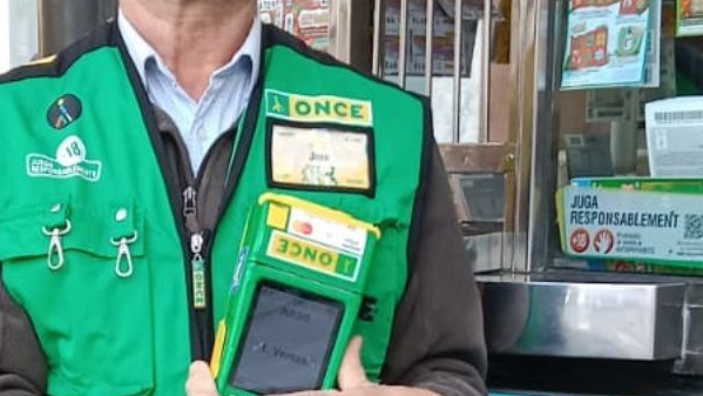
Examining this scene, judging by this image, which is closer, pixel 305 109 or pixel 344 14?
pixel 305 109

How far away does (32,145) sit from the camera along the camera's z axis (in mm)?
1337

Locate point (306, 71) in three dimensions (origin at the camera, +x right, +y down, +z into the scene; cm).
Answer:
(-6, -17, 149)

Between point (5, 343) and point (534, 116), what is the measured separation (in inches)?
42.9

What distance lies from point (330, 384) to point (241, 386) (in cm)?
10

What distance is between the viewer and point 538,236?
6.77 ft

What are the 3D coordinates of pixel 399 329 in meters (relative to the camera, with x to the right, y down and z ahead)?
(0.06, 0.17, 1.47)

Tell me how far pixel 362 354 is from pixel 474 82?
2.91 ft

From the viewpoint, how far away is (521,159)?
204cm

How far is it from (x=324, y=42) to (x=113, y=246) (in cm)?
105

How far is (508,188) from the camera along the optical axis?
6.75ft

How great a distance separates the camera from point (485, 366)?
5.06 feet

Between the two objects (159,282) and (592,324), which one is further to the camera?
(592,324)

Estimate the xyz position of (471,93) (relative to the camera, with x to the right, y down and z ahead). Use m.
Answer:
(0.22, -0.20, 2.15)

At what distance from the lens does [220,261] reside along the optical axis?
133 centimetres

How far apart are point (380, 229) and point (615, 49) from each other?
2.59 feet

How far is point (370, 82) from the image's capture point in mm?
1529

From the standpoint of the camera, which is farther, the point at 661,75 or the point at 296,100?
the point at 661,75

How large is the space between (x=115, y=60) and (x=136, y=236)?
0.83 feet

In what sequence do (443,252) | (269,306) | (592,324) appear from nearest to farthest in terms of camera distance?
(269,306) < (443,252) < (592,324)

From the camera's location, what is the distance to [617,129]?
2046mm

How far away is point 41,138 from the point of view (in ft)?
4.43

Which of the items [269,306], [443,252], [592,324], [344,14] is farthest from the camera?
[344,14]
